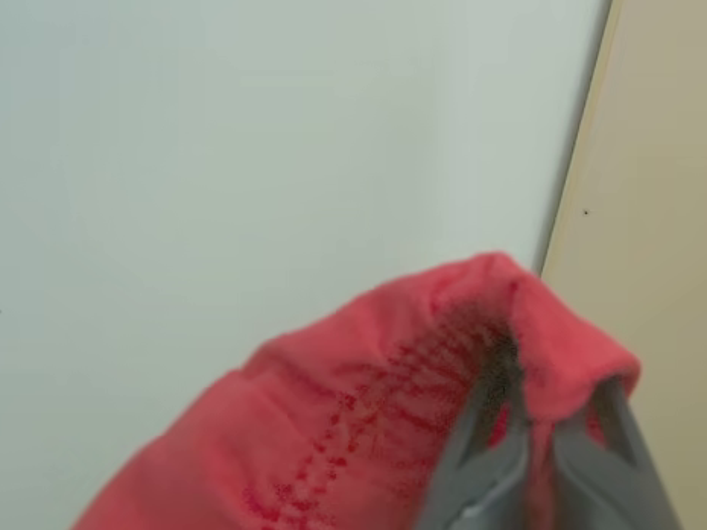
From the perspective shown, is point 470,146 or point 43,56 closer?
point 43,56

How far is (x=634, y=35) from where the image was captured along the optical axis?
993 millimetres

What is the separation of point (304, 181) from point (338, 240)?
0.082 meters

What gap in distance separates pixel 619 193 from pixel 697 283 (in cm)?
17.0

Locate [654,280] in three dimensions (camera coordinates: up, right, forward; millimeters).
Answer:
(-18, 414, 973)

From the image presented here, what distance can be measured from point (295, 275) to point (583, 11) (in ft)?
1.870

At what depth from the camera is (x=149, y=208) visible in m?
0.652

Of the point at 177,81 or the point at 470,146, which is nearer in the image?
the point at 177,81

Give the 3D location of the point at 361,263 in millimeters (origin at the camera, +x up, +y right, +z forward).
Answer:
(1, 10, 834)

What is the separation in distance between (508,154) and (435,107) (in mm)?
168

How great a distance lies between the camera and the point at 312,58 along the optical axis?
28.26 inches

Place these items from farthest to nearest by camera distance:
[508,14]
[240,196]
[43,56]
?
[508,14] → [240,196] → [43,56]

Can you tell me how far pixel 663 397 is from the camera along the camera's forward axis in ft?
3.157

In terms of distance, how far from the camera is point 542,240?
3.590ft

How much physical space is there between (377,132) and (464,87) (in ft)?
0.483

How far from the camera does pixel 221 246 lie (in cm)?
70.5

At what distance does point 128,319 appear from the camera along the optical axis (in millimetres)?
665

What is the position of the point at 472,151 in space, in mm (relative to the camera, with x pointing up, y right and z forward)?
(141, 145, 917)

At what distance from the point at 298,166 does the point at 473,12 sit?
29.2 cm

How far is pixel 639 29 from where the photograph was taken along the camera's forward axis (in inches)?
38.87

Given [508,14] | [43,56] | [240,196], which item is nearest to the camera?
[43,56]

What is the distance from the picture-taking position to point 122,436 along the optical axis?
68.3 centimetres
